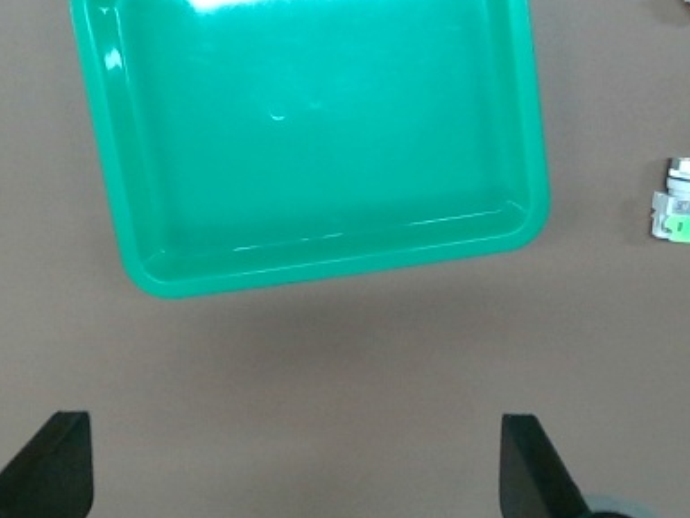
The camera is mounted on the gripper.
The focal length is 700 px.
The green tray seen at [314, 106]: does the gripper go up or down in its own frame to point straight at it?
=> Up.
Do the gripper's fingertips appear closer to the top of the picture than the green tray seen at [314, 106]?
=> No.
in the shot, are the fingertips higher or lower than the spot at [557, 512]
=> Higher.
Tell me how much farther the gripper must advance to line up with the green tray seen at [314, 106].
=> ~39.5 centimetres.
